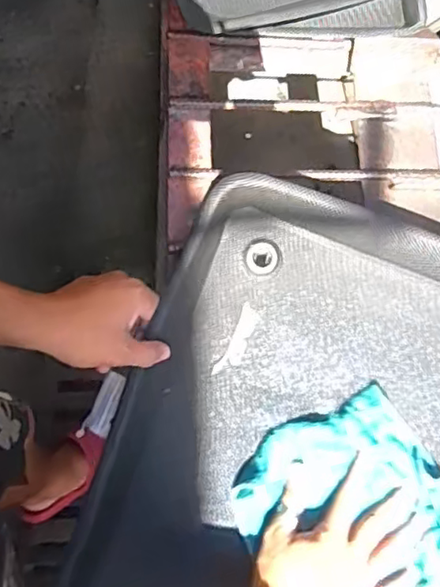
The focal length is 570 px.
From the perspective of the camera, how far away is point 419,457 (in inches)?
24.90

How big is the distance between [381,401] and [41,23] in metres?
1.810

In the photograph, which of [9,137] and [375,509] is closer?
[375,509]

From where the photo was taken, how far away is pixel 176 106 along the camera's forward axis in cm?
65.0

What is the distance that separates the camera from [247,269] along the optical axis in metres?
0.631

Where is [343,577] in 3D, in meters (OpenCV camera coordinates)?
(0.118, 0.250, 0.611)

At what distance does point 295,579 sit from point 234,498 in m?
0.085

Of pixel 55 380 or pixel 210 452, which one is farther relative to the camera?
pixel 55 380

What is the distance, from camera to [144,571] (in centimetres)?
63.5

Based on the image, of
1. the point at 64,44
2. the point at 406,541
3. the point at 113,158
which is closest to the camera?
the point at 406,541

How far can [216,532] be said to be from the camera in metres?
0.637

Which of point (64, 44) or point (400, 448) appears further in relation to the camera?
point (64, 44)

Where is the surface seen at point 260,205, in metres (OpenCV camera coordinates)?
(0.044, -0.099, 0.604)

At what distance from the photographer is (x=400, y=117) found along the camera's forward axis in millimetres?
667

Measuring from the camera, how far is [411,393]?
64.7 centimetres

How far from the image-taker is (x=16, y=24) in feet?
6.059

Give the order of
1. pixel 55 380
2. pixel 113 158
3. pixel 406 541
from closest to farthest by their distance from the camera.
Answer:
pixel 406 541, pixel 55 380, pixel 113 158

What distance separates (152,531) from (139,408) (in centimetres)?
11.5

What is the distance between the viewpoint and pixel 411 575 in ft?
2.046

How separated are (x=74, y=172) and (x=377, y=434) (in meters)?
1.280

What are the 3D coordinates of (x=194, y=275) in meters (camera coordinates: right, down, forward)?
(-0.026, -0.026, 0.610)

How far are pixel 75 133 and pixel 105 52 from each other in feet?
1.126

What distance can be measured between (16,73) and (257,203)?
1.474 m
